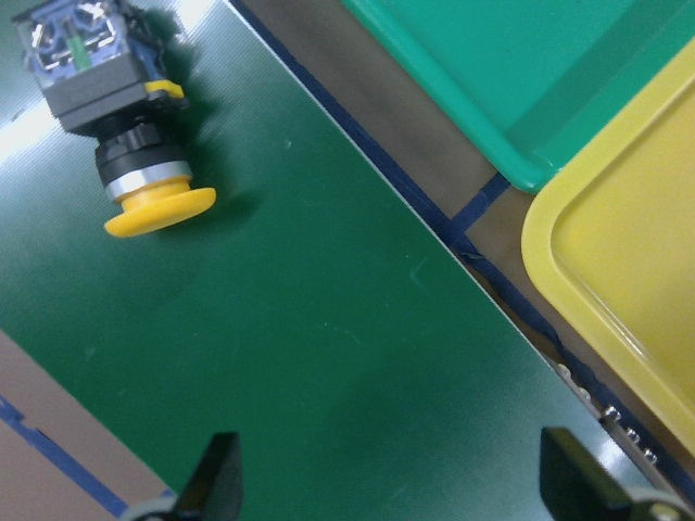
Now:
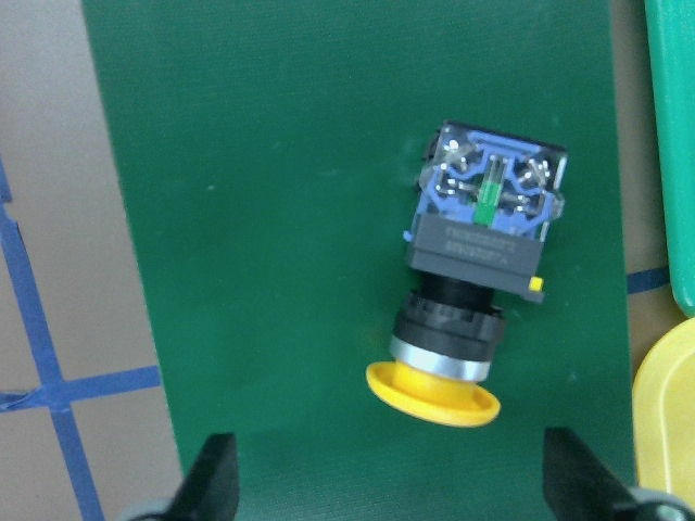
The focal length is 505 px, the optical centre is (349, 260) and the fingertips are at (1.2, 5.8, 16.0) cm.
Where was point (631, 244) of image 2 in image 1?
[461, 175]
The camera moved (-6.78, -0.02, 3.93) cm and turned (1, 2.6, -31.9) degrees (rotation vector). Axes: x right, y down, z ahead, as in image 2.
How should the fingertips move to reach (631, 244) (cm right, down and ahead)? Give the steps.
In image 1: (461, 175)
Lens distortion: small
With the camera's turn undone = (461, 175) rotated by (-1, -2.6, 31.9) degrees = (463, 249)
Shift in x = 463 - 631 = -168 px
Pixels from centre = 463 - 349 = 114 px
Depth = (focal length * move right - pixels from centre * move ahead) / shift = (505 * (-6.78) - 114 * 3.93) / (-168) = (-3423.9 - 448.02) / (-168) = -3871.92 / (-168) = 23.0 cm
Right of the camera = (x - centre x) * depth / focal length = (631 - 349) * 23.0 / 505 = 12.8 cm
Down from the camera = (y - centre y) * depth / focal length = (244 - 260) * 23.0 / 505 = -0.7 cm
From the fingertips = (right, down, depth) - fingertips = (12.8, -0.7, 23.0) - (1.2, 5.8, 16.0) = (11.6, -6.5, 7.0) cm
Between the fingers? no
